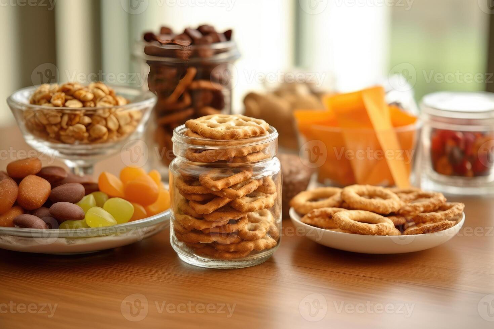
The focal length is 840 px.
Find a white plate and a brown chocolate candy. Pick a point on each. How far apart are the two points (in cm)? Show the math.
White plate: pixel (374, 240), depth: about 71.1 cm
Brown chocolate candy: pixel (68, 193), depth: about 72.8 cm
Difference in the image plane: about 26.4 cm
Depth difference = 72.8 - 71.1 = 1.7 cm
Total distance = sqrt(difference in the image plane^2 + depth difference^2) = sqrt(26.4^2 + 1.7^2) = 26.5 cm
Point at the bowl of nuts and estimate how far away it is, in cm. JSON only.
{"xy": [81, 119], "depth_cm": 81.2}
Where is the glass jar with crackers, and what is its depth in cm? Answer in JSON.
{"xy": [225, 191], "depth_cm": 67.6}
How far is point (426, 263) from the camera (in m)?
0.730
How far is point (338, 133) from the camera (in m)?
0.898
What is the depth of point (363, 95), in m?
0.884
